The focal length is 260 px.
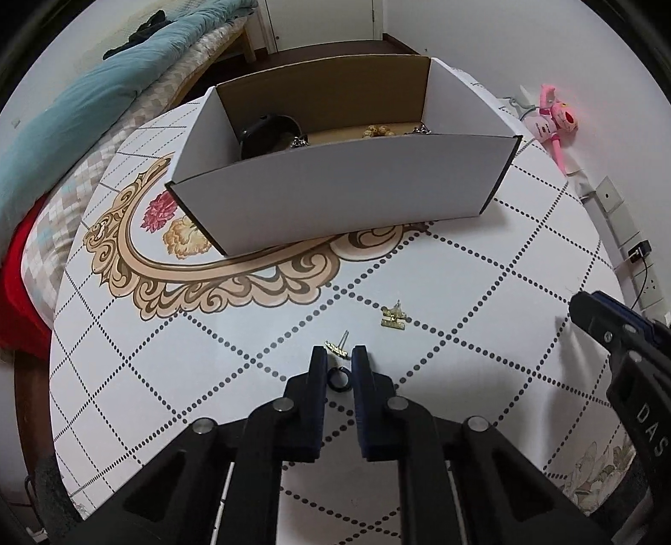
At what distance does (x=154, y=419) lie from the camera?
0.381 ft

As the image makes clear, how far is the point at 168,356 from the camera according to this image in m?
0.13

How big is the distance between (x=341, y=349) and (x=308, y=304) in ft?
0.10

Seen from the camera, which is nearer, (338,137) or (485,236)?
(485,236)

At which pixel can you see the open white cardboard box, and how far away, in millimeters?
(335, 196), 127 millimeters

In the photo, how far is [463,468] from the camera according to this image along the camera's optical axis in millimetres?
50

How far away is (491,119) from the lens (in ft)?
0.36

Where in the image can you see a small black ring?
[339,378]

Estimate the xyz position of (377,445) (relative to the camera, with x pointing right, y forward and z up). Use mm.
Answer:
(12, 59, -47)

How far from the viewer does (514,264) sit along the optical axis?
14.1 centimetres

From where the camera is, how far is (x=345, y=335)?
0.436ft

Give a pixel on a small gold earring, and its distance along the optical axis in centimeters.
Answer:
(337, 350), 13.0 centimeters

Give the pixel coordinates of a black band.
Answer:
[265,131]

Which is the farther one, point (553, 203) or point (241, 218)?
point (553, 203)

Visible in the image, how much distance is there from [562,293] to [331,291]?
159 millimetres

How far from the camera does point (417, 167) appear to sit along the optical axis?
0.11 meters

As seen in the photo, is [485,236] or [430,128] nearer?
[485,236]

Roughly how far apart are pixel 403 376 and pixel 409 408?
0.180 ft

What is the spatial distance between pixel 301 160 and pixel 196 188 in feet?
0.16

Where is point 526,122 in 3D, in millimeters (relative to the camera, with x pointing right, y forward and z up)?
(527, 490, 426)

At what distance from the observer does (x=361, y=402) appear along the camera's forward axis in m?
0.08
